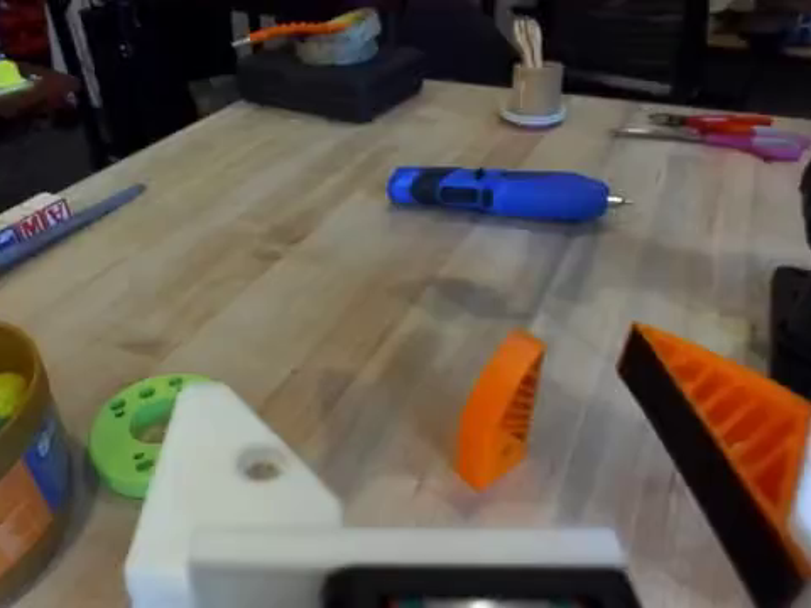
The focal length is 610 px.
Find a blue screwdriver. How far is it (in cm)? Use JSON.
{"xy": [497, 193], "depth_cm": 57.4}
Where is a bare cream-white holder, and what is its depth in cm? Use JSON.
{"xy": [225, 490], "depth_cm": 15.4}
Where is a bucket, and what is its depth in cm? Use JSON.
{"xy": [5, 505], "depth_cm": 27.9}
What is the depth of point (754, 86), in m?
1.518
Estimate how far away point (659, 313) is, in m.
0.467
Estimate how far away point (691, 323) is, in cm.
45.5
